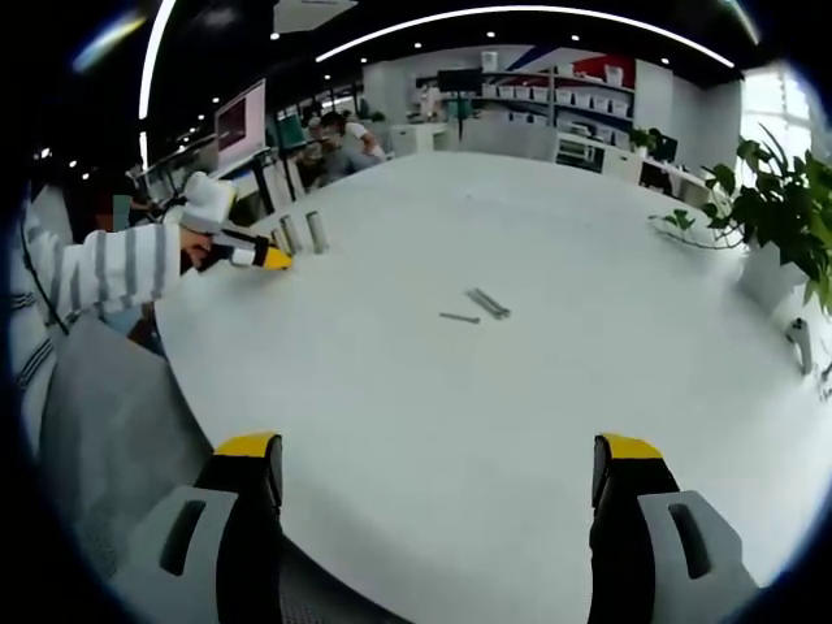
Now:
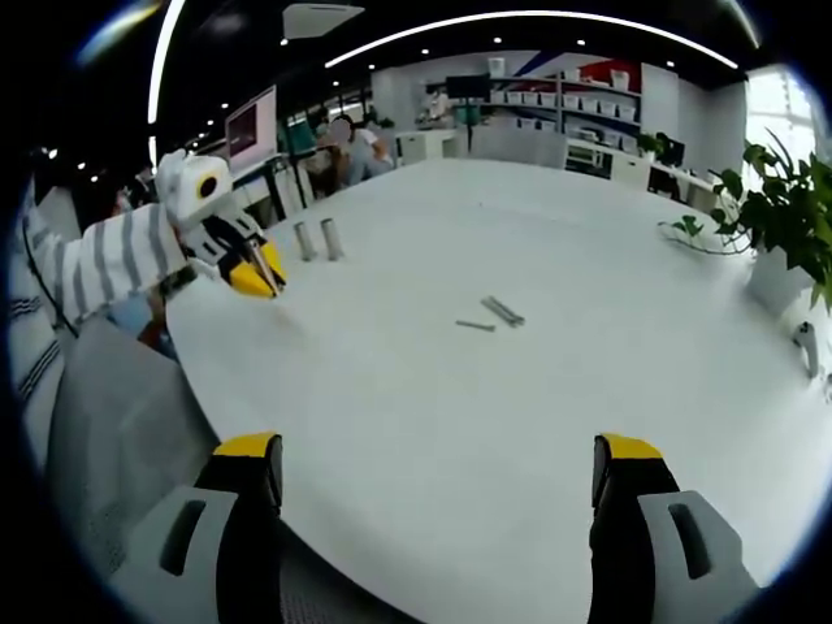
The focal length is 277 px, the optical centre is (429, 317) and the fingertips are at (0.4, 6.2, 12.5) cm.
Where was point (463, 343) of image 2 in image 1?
[450, 337]
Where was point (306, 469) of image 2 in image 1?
[300, 467]
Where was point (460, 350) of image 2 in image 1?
[448, 344]
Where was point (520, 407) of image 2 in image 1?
[507, 402]
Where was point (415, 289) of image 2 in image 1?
[401, 281]
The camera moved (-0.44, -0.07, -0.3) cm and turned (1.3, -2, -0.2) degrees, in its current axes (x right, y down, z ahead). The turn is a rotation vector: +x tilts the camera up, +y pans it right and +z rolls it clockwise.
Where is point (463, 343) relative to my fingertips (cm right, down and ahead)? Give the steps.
Match in image 1: (450, 337)
Lens distortion: small
Without the rotation = (450, 337) rotated by (-1.3, 2, 0.2) degrees = (460, 343)
Disparity in x = 460 − 463 = -3 px, too small to triangulate
Estimated depth ≈ 25.3 cm
Right of the camera = (x − centre x) × depth ÷ focal length = (463 − 429) × 25.3 ÷ 277 = 3.1 cm
Down from the camera = (y − centre y) × depth ÷ focal length = (343 − 317) × 25.3 ÷ 277 = 2.4 cm
Offset = (right, down, depth) − fingertips = (3.1, 2.4, 25.3) − (0.4, 6.2, 12.5) = (2.7, -3.8, 12.8) cm
Is that point where the fingertips would close? no
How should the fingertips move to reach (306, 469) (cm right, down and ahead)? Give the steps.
Match in image 1: (300, 467)
Lens distortion: too large to triangulate
Estimated depth ≈ 16.9 cm
Right of the camera ≈ -9.2 cm
Down from the camera ≈ 11.4 cm
Offset = (right, down, depth) − fingertips = (-9.2, 11.4, 16.9) − (0.4, 6.2, 12.5) = (-9.6, 5.2, 4.4) cm
Is that point where the fingertips would close? no
